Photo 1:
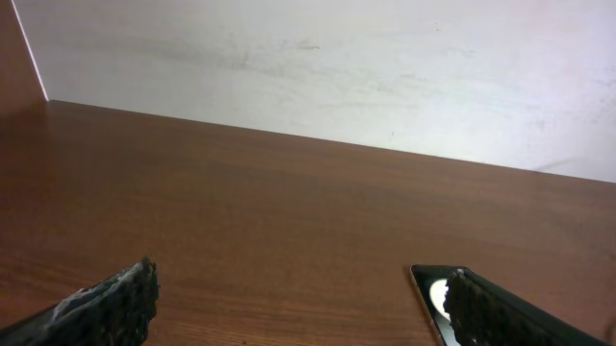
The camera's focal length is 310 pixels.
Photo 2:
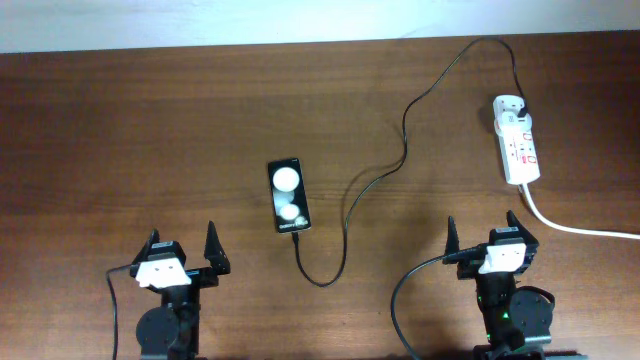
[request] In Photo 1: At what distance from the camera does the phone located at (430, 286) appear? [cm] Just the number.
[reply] 31.9
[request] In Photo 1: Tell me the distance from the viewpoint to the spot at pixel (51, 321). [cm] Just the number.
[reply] 6.0
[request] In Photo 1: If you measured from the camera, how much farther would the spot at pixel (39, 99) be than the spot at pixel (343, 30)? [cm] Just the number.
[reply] 10.0
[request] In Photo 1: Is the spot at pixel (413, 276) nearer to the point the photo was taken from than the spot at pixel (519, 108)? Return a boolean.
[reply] true
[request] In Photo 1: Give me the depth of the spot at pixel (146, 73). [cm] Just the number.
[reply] 60.1
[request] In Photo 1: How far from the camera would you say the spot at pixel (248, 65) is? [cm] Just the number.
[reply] 57.6
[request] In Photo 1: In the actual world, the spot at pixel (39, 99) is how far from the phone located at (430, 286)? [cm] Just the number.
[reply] 79.2
